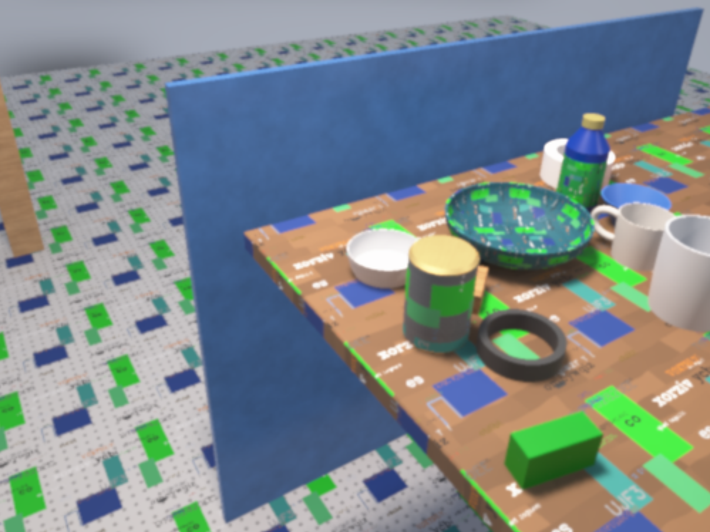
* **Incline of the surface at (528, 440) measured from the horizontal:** 1°
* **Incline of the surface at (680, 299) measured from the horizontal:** 87°
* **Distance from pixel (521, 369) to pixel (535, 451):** 12.9 centimetres
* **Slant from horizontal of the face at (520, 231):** 1°
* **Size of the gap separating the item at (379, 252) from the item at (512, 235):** 4.5 centimetres
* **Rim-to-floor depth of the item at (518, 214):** 4.7 centimetres
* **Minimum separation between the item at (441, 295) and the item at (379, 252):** 5.2 centimetres
